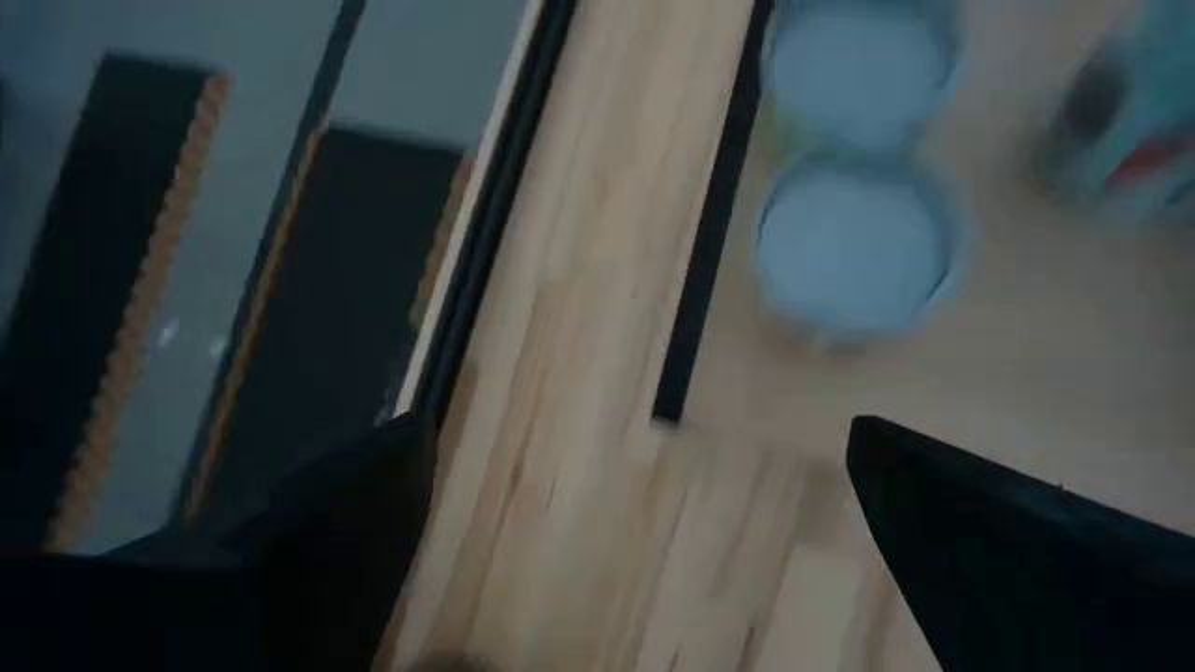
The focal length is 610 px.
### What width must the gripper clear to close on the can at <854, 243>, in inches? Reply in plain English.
The span of the can at <854, 243> from edge to edge is 2.4 in.

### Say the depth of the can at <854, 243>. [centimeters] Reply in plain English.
In camera coordinates, the can at <854, 243> has a depth of 19.8 cm.

